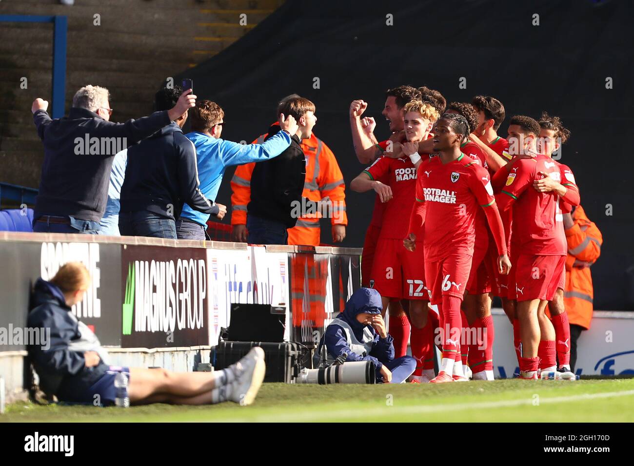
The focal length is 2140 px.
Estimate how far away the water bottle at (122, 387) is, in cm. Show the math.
Edge pixels: (122, 371), (122, 407)
Actual span ≈ 18.8 cm
Span in pixels = 407 − 371 = 36 px
Distance from the camera = focal length × actual span ÷ span in pixels = 2140 × 18.8 ÷ 36 = 1117.6 cm
